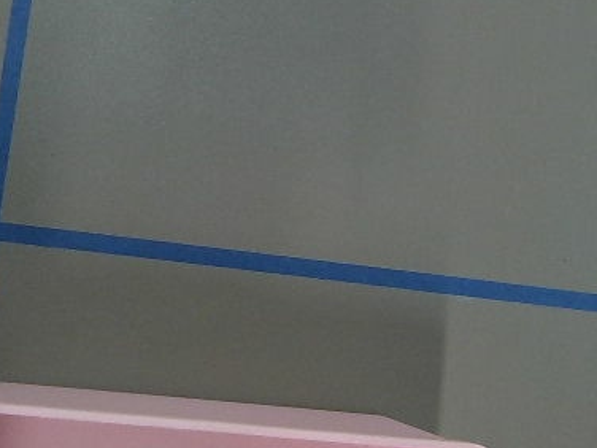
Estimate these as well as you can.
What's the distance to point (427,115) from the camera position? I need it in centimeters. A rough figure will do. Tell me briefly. The range from the camera to point (427,115) is 43cm.
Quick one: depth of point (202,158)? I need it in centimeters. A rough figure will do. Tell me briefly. Looking through the camera, point (202,158) is about 40cm away.
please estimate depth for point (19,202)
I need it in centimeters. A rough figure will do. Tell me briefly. From the lens, point (19,202) is about 38cm away.
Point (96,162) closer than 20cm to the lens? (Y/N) N
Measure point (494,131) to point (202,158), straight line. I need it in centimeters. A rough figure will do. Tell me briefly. The Euclidean distance from point (494,131) to point (202,158) measures 17cm.
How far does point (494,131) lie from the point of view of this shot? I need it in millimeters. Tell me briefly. Along the camera's viewing axis, point (494,131) is 438mm out.
